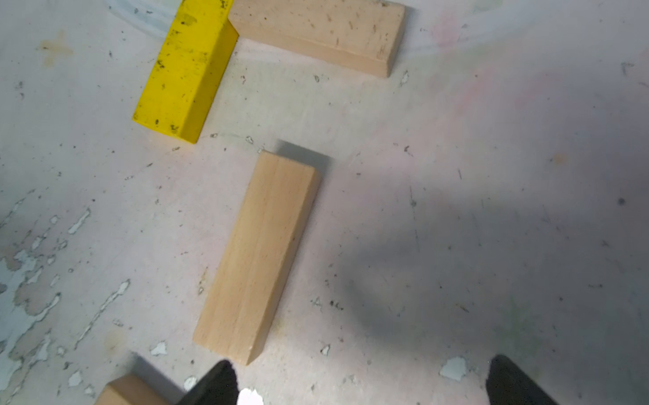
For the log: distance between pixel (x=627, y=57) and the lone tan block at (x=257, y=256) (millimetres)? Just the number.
210
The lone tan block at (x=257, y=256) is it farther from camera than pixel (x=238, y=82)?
No.
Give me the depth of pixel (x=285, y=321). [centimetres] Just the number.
15.5
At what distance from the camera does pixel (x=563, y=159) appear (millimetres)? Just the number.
137
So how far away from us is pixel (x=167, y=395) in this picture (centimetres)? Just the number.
16.2
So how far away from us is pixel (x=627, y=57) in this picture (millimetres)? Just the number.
137
